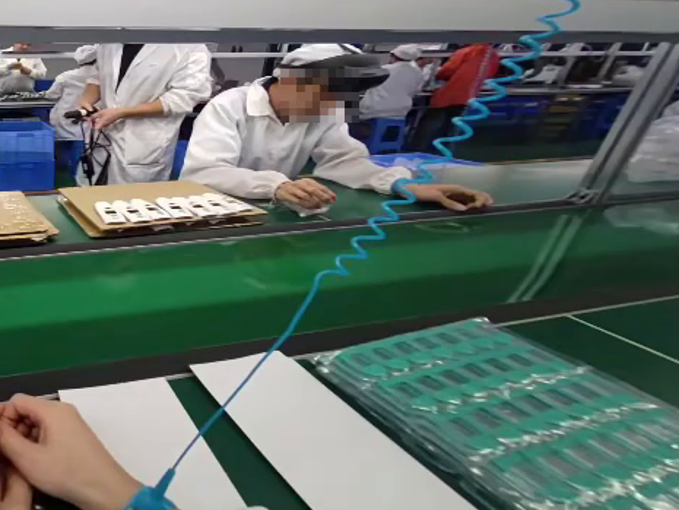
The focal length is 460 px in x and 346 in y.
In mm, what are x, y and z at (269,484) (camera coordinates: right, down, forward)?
(-55, 242, 437)

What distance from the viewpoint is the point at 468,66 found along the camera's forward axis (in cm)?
584.8

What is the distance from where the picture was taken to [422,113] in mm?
6911

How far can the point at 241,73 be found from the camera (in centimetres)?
461.7

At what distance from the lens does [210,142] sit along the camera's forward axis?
1.25 meters

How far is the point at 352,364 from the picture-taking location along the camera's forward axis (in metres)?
0.58

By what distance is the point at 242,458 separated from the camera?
44.8 cm

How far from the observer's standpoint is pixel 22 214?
766mm

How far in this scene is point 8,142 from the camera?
7.922 feet

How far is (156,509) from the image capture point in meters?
0.32

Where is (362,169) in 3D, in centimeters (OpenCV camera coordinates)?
(7.0, -30.3, 144.6)
